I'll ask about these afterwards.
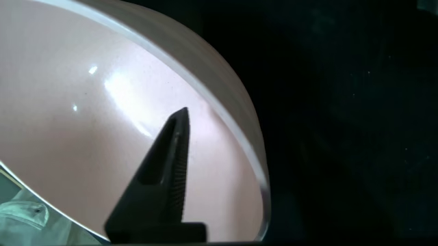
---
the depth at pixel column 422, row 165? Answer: roughly 4.9 inches
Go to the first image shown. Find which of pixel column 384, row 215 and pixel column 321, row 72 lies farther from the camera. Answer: pixel column 384, row 215
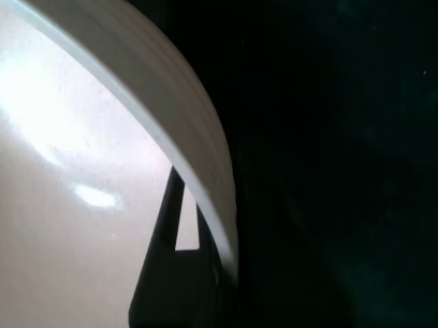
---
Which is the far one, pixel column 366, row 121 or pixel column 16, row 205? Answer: pixel column 16, row 205
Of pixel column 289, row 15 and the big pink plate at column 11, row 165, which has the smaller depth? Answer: pixel column 289, row 15
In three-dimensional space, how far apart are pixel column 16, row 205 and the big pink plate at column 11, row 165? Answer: roughly 0.8 inches
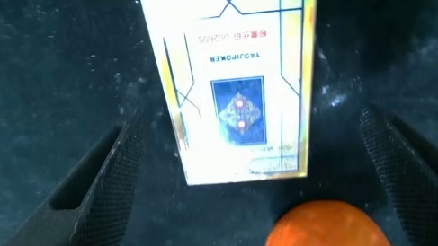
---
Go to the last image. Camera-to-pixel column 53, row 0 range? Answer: roughly 4.6 inches
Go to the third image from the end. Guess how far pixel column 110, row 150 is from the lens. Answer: roughly 6.8 inches
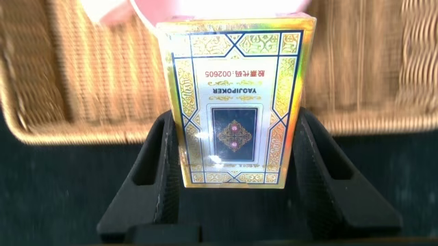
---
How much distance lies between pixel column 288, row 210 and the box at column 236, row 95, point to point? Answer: roughly 8.1 inches
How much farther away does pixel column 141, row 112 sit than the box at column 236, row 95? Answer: roughly 6.4 inches
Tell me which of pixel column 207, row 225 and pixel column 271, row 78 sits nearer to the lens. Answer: pixel column 271, row 78
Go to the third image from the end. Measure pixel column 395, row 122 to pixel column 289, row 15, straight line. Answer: roughly 2.0 inches
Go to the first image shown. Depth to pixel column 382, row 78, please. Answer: roughly 4.1 inches
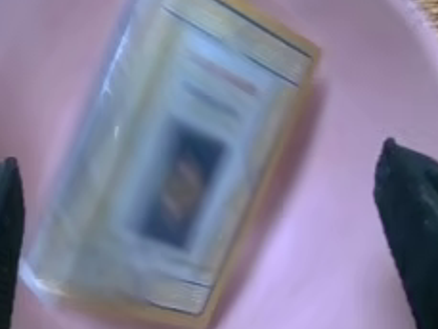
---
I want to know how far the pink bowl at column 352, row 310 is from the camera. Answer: roughly 7.1 inches
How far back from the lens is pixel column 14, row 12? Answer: roughly 6.9 inches
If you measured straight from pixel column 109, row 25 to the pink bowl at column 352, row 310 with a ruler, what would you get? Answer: roughly 4.6 inches
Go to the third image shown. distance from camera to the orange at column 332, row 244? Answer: roughly 5.3 inches
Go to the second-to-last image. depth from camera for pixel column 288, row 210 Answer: roughly 9.9 inches
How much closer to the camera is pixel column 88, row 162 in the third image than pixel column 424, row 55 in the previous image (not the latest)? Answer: 3.5 inches
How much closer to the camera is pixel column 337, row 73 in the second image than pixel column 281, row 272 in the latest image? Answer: 3.7 inches
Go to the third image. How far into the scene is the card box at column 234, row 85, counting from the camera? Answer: roughly 4.6 inches
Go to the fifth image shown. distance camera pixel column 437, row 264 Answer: roughly 4.0 inches
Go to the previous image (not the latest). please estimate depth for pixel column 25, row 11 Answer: roughly 9.3 inches
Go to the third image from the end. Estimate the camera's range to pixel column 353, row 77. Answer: roughly 5.1 inches
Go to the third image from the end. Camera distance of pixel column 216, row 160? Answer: roughly 5.4 inches
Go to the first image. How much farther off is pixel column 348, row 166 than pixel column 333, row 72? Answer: roughly 1.1 inches
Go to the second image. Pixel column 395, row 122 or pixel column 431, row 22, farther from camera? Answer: pixel column 395, row 122
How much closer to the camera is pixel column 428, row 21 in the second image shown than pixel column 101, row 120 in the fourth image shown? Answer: 6.6 inches
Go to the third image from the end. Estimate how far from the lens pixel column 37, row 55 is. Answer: roughly 5.1 inches
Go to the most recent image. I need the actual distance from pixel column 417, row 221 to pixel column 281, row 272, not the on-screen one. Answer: roughly 4.3 inches
